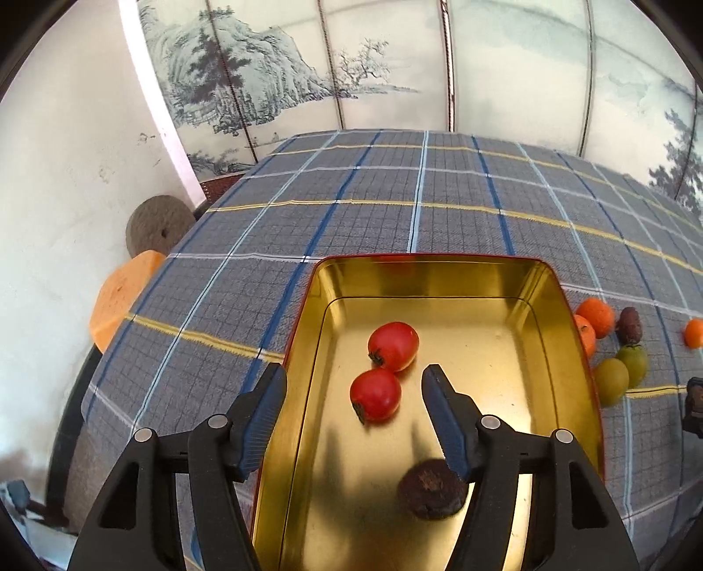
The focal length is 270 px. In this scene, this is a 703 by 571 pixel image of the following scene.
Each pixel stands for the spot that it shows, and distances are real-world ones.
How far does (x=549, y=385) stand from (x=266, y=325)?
0.231 meters

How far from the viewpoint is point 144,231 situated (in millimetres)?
1092

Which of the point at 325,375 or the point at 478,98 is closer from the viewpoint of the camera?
the point at 325,375

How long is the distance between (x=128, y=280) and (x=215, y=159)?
97.1cm

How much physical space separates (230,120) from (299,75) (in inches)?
17.28

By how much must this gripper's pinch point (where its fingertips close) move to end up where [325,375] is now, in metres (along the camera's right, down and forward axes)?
(-0.019, 0.021, 0.055)

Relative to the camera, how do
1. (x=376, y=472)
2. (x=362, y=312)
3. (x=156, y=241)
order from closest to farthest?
(x=376, y=472) → (x=362, y=312) → (x=156, y=241)

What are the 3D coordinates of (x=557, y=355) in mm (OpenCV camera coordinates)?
(140, 40, 143)

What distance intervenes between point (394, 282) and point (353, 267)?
0.034 metres

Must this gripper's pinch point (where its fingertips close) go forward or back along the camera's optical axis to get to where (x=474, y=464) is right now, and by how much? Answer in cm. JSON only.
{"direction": "back", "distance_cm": 7.1}

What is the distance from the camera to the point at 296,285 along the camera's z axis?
24.8cm

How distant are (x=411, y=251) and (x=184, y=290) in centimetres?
25.7

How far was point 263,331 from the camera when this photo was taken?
0.220 m

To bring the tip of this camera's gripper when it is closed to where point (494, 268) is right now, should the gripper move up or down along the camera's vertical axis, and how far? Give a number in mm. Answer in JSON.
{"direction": "up", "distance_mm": 56}

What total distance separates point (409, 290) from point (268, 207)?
25.1 centimetres

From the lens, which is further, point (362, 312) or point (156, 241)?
point (156, 241)

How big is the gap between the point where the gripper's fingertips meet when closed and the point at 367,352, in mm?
64

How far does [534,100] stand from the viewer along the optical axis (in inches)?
21.03

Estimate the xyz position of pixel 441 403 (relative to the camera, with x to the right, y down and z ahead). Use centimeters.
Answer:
(3.2, 3.8, 8.8)

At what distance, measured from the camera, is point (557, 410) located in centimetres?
13.2

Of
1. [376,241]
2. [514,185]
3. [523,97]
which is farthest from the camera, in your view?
[523,97]

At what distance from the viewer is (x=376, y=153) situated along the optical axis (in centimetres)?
43.0

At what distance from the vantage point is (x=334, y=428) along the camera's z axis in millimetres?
161

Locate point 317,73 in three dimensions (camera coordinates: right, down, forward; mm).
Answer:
(-146, -910, 813)

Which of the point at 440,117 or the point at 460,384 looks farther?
the point at 440,117

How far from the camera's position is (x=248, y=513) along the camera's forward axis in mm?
126

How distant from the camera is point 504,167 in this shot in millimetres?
362
